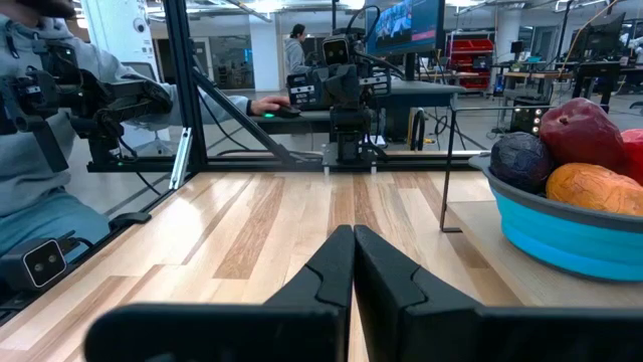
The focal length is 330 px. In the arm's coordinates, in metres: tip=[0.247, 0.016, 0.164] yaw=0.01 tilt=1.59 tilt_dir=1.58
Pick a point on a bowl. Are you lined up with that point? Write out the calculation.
Bowl: at (586, 240)
Going straight down, the gripper lands: below the picture
Gap right in the picture ≈ 0.211 m
Gap up in the picture ≈ 0.146 m
Picture right, in the arm's axes = (cos(yaw), sin(yaw)) = (cos(0.01), sin(0.01)) = (1.000, 0.010)
Picture up, in the arm's axes = (-sin(yaw), cos(yaw)) = (-0.010, 1.000)
Move = gap right × picture right + gap up × picture up = 0.211 × (1.000, 0.010) + 0.146 × (-0.010, 1.000) = (0.210, 0.148) m
Goal = tip + move = (0.247, 0.016) + (0.210, 0.148) = (0.457, 0.164) m
Length of the move = √(0.210² + 0.148²) = 0.257 m
Lined up (within 0.02 m)? 0.257 ≥ 0.02, so no
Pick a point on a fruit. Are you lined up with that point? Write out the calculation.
Fruit: at (584, 185)
Going straight down, the gripper lands: below the picture
Gap right in the picture ≈ 0.213 m
Gap up in the picture ≈ 0.164 m
Picture right, in the arm's axes = (cos(yaw), sin(yaw)) = (cos(0.01), sin(0.01)) = (1.000, 0.010)
Picture up, in the arm's axes = (-sin(yaw), cos(yaw)) = (-0.010, 1.000)
Move = gap right × picture right + gap up × picture up = 0.213 × (1.000, 0.010) + 0.164 × (-0.010, 1.000) = (0.211, 0.166) m
Goal = tip + move = (0.247, 0.016) + (0.211, 0.166) = (0.458, 0.182) m
Length of the move = √(0.211² + 0.166²) = 0.268 m
Lined up (within 0.02 m)? 0.268 ≥ 0.02, so no
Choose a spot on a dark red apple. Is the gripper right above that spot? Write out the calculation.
Dark red apple: at (581, 137)
Going straight down, the gripper lands: below the picture
Gap right in the picture ≈ 0.231 m
Gap up in the picture ≈ 0.203 m
Picture right, in the arm's axes = (cos(yaw), sin(yaw)) = (cos(0.01), sin(0.01)) = (1.000, 0.010)
Picture up, in the arm's axes = (-sin(yaw), cos(yaw)) = (-0.010, 1.000)
Move = gap right × picture right + gap up × picture up = 0.231 × (1.000, 0.010) + 0.203 × (-0.010, 1.000) = (0.229, 0.205) m
Goal = tip + move = (0.247, 0.016) + (0.229, 0.205) = (0.476, 0.221) m
Length of the move = √(0.229² + 0.205²) = 0.307 m
Lined up (within 0.02 m)? 0.307 ≥ 0.02, so no
